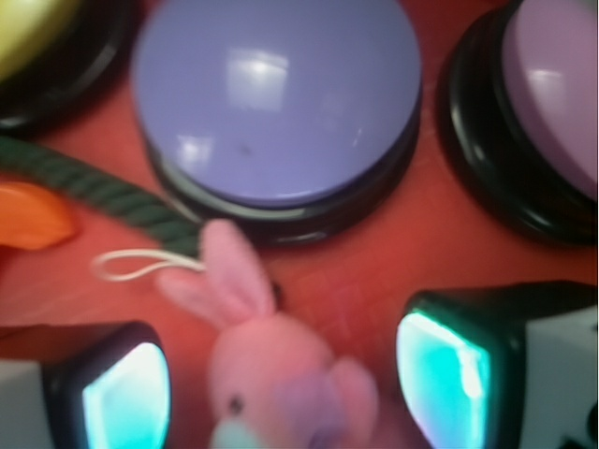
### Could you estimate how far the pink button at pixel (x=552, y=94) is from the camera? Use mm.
70 millimeters

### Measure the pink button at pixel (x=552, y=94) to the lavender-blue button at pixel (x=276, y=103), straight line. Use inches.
2.7 inches

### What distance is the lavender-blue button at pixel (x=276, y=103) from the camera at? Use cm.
6.8 centimeters

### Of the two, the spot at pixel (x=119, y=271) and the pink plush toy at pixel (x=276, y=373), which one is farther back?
The spot at pixel (x=119, y=271)

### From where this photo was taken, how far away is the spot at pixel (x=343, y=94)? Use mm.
68 millimeters

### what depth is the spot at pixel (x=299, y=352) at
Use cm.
6.7 centimeters

